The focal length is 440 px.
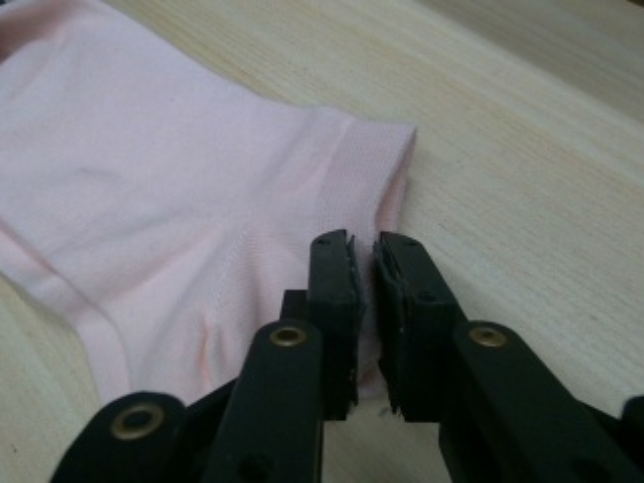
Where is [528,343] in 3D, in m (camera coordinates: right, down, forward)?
(0.053, 0.026, 0.113)

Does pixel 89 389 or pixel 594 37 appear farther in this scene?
pixel 594 37

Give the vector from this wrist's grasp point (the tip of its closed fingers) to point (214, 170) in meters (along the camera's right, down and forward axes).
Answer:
(-0.039, -0.026, 0.009)

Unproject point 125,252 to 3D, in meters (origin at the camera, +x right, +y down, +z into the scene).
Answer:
(-0.048, 0.003, 0.108)

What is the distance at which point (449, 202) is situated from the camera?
12.7 cm

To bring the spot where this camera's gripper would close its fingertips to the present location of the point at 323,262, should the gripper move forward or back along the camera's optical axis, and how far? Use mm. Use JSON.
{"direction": "back", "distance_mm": 29}

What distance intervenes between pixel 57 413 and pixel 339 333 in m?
0.090

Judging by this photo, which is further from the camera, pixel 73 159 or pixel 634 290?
pixel 73 159

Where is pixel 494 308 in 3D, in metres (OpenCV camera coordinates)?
(0.045, 0.018, 0.114)

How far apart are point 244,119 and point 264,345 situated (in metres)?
0.084

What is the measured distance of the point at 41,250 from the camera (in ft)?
0.373

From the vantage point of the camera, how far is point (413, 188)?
0.130 meters

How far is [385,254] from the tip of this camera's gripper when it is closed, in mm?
22

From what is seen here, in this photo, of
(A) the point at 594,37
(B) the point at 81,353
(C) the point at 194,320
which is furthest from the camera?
(A) the point at 594,37

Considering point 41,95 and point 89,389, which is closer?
point 89,389

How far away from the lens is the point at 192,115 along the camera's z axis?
0.135 meters

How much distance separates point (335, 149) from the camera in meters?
0.112

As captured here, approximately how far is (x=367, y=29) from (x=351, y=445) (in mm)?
136

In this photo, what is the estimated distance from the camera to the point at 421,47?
0.150 meters

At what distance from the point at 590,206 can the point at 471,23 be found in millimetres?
77

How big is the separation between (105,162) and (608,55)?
0.530 ft

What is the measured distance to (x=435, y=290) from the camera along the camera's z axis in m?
0.076

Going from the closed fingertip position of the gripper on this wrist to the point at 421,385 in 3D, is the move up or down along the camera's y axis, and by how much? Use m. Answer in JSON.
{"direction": "down", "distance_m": 0.018}

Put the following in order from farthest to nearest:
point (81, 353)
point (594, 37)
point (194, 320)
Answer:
point (594, 37)
point (81, 353)
point (194, 320)

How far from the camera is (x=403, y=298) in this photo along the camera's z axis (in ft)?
0.250

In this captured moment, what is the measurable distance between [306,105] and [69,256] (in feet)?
0.276

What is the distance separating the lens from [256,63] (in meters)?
0.156
